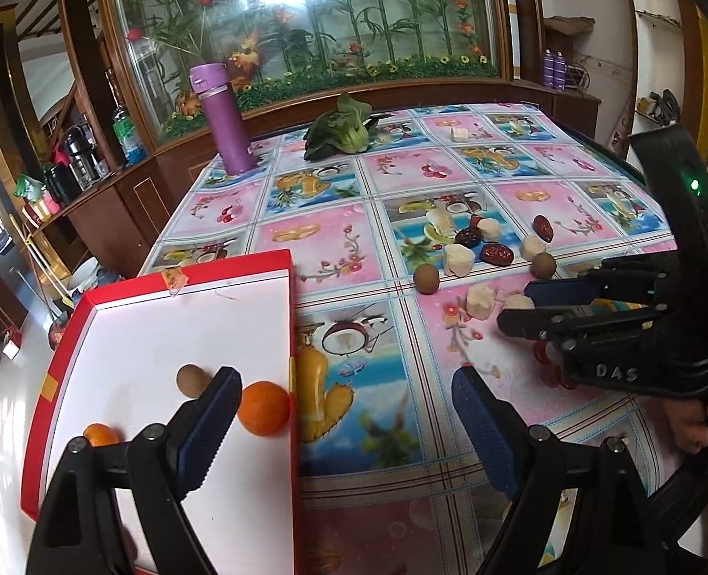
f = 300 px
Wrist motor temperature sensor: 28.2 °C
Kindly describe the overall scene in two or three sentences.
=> A table covered with a brightly patterned cloth holds a white tray with a red rim, along with small brown round items, dark red wrinkled fruits and pale chunks. A leafy green vegetable and a purple bottle stand towards the far side, in front of a glass panel with plants and flowers. Black gripper jaws are visible in the foreground, and another black gripper device enters from the right.
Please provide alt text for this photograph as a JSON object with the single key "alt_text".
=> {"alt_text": "Black grippers over a table with a colourful patterned covering, holding a red-rimmed white tray, scattered small food items, a leafy green vegetable and a purple bottle."}
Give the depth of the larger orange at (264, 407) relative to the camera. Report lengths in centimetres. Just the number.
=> 15
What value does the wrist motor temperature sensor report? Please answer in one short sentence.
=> The wrist motor temperature sensor reports 28.2 °C.
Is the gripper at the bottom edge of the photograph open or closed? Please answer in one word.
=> Open
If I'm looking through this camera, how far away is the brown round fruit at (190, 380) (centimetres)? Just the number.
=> 17
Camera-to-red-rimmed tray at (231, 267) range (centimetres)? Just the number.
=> 25
